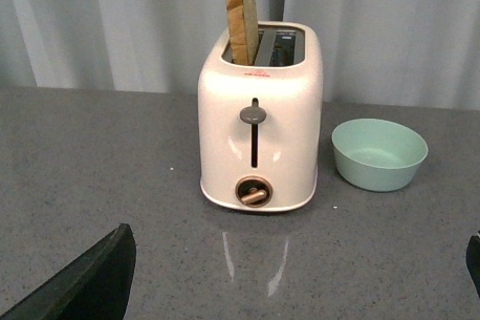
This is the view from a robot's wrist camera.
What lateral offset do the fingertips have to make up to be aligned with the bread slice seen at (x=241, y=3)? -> 0.027 m to the left
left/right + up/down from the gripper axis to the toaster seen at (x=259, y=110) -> 0.009 m to the left / 0.087 m down
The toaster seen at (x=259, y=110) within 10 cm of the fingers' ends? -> no
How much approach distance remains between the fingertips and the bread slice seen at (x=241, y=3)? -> 0.365 m
